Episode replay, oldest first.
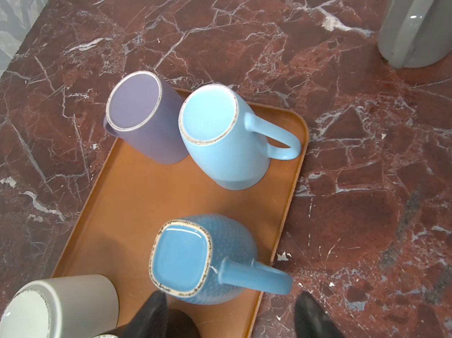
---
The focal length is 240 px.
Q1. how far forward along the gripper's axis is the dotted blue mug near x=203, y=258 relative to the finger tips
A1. About 6.8cm along the axis.

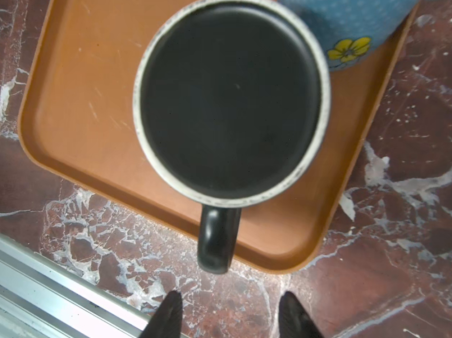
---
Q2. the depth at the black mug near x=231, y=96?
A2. Its depth is about 9.9cm.

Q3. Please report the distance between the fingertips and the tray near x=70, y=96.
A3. 21.2cm in a straight line.

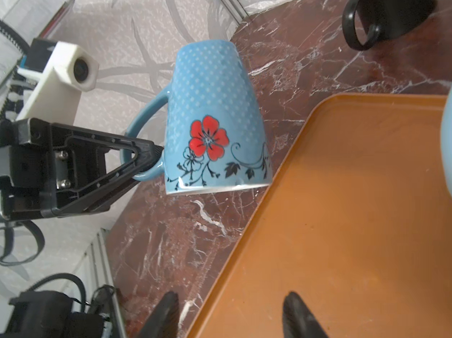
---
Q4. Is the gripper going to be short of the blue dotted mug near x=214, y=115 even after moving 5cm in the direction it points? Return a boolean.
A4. True

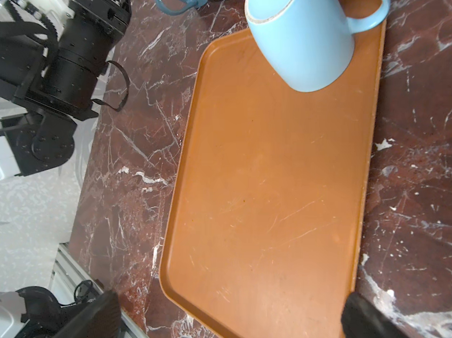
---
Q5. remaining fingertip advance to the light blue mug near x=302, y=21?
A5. Still 16.6cm.

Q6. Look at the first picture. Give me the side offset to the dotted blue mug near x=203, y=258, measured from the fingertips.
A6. 1.6cm to the left or so.

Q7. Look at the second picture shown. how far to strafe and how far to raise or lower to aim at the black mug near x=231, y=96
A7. Move 0.3cm to the right and 6.6cm up to align with the black mug near x=231, y=96.

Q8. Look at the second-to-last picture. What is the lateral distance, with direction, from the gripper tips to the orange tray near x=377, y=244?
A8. 13.7cm to the right, approximately.

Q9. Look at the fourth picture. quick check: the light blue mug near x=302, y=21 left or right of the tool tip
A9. The light blue mug near x=302, y=21? right.

